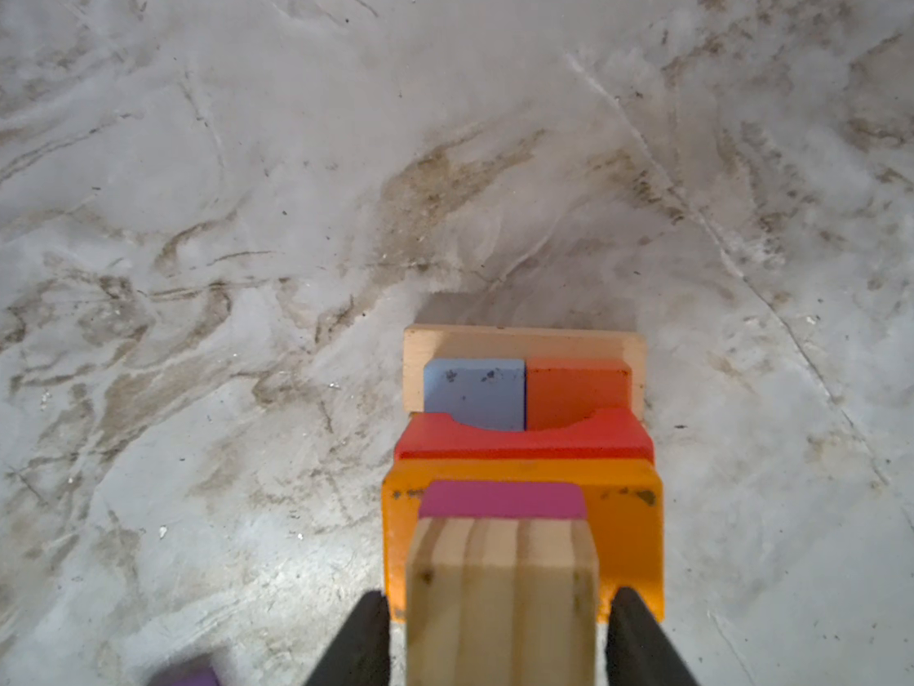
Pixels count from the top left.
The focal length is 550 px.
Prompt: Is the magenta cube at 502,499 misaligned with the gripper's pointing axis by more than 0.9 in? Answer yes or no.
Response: no

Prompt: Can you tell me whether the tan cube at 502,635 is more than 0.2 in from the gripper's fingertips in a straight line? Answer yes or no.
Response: yes

